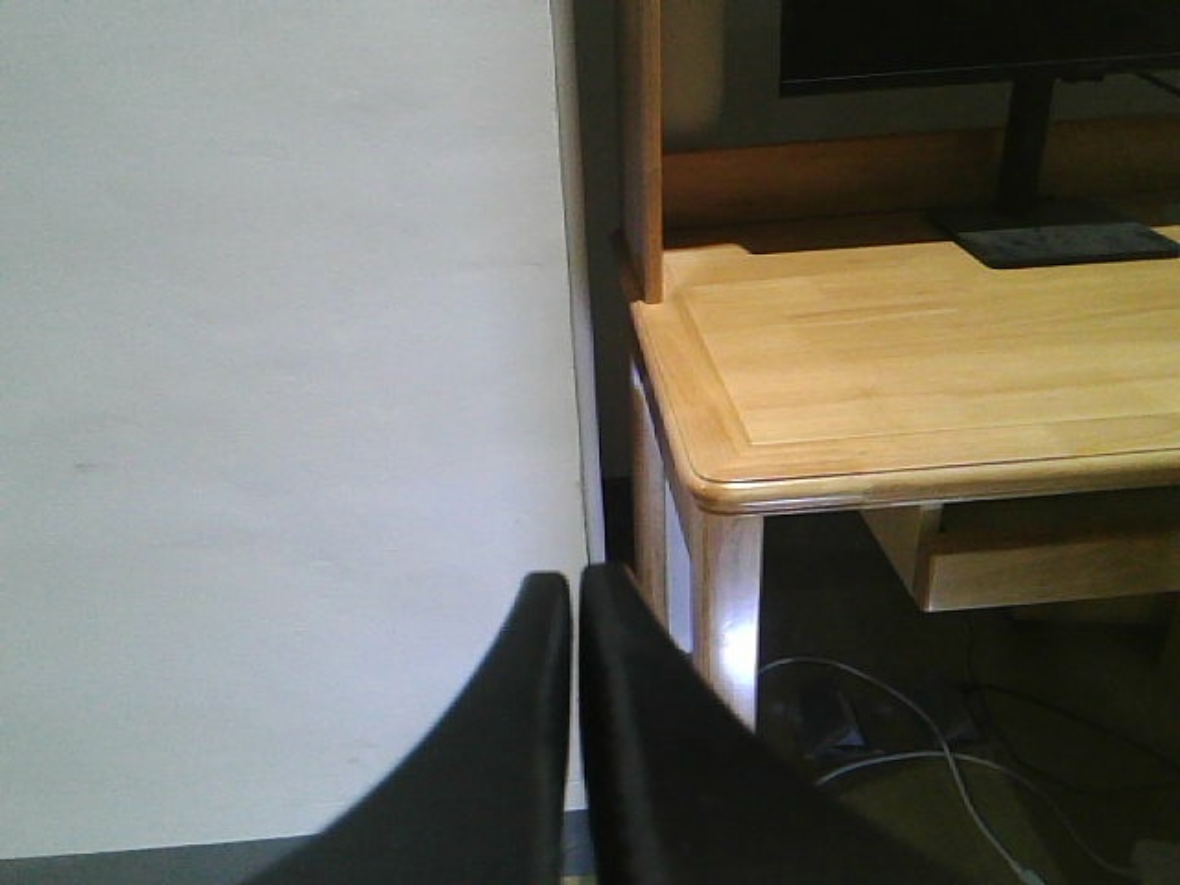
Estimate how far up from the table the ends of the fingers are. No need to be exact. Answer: To bring its tips level with the table, the hand must descend 22 cm.
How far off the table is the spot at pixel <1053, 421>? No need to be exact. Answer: The spot at pixel <1053, 421> is 0 cm above the table.
